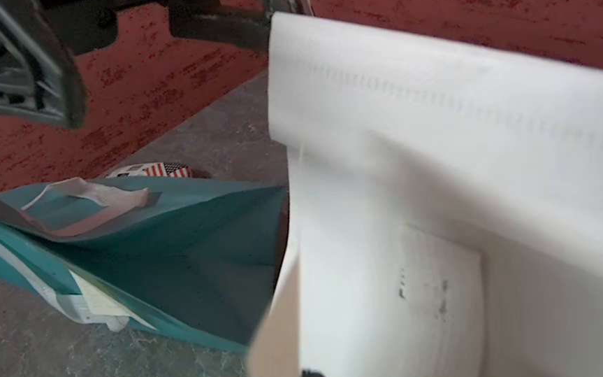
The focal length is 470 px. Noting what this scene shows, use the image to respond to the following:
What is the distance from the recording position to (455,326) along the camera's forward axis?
0.135m

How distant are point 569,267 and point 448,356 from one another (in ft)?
0.146

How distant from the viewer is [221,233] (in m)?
0.389

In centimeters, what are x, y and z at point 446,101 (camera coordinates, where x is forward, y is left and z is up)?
(11.3, -3.5, 2.0)

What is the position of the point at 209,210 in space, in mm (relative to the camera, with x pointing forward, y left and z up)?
(347, 68, -13)

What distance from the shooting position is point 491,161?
4.34 inches

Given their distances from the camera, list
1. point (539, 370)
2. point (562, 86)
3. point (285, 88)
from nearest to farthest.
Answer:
point (562, 86)
point (539, 370)
point (285, 88)

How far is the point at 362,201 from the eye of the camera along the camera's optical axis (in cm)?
14.7

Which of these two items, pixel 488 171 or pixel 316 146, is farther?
pixel 316 146

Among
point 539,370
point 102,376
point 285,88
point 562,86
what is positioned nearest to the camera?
point 562,86

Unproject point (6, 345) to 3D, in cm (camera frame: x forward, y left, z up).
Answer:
(52.3, 32.2, -15.6)

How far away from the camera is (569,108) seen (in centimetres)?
9.6

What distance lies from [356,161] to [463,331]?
52 millimetres

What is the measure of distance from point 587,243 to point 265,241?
327 mm

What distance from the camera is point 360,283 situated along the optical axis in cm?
15.9

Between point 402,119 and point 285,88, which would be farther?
point 285,88

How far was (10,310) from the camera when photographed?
0.567 m

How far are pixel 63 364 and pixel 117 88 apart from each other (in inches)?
17.02

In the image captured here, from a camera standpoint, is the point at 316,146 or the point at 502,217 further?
the point at 316,146

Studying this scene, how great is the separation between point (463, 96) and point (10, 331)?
585mm

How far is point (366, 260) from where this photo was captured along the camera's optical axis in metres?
0.155

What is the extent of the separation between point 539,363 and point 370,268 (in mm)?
52

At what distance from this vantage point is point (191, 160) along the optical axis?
0.674 metres
